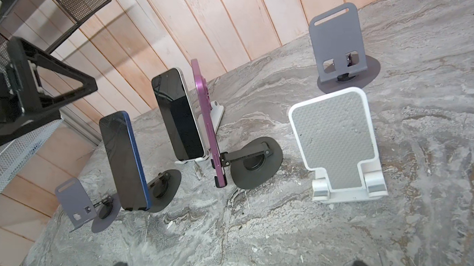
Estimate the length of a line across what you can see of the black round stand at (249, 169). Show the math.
Real size ≈ 8.3 cm
Edges: (235, 184), (277, 142)
Size in pixels = √((277 − 235)² + (184 − 142)²) = 59 px
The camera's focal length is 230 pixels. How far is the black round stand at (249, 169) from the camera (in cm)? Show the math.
Depth = focal length × real size ÷ size in pixels = 230 × 8.3 ÷ 59 = 32.4 cm
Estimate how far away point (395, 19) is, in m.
0.37
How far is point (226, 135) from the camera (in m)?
0.42
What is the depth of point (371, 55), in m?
0.35
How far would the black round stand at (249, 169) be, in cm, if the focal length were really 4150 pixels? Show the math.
Depth = focal length × real size ÷ size in pixels = 4150 × 8.3 ÷ 59 = 583.8 cm
